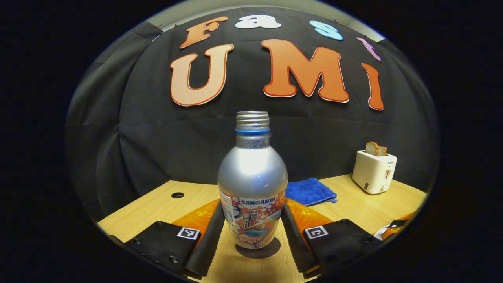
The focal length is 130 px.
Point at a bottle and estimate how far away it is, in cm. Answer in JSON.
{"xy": [252, 171], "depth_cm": 8.7}
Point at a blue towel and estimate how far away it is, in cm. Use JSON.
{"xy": [308, 192], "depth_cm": 37.9}
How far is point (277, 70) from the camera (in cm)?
37.1
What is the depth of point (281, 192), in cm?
9.4
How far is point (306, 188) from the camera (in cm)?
40.8
